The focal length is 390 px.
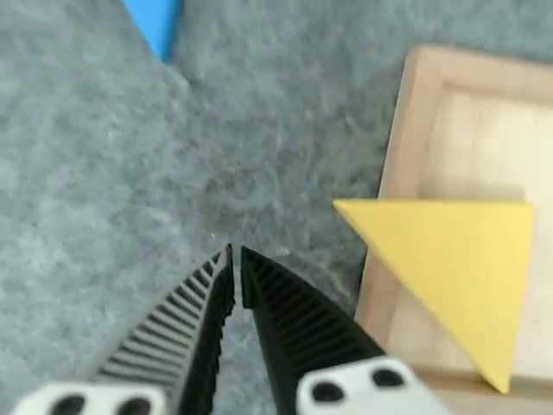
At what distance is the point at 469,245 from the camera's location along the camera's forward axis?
13.1 centimetres

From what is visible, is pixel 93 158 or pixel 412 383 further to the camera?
pixel 93 158

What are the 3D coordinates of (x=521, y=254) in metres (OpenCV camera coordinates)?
(0.084, 0.015, 0.133)

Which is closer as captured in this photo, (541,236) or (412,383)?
(412,383)

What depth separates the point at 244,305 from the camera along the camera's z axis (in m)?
0.120

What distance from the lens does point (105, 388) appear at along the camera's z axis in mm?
72

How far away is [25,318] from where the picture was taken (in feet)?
0.430

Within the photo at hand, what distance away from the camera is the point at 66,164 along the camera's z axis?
127mm

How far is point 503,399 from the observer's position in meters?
0.141

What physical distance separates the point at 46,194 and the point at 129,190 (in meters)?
0.026

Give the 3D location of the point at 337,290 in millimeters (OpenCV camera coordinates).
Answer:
(22, 29, 139)

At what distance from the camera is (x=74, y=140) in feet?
0.413

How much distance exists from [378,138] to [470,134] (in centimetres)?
3.0

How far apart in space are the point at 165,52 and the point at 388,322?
0.381 feet

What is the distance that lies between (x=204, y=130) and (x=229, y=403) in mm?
97

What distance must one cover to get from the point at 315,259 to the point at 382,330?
0.033 metres

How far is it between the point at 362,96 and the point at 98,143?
3.46 inches

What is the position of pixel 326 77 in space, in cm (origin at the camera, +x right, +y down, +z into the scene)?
(1.7, -4.3, 12.9)

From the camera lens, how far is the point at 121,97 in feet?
0.412

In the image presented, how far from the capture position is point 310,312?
0.096 meters
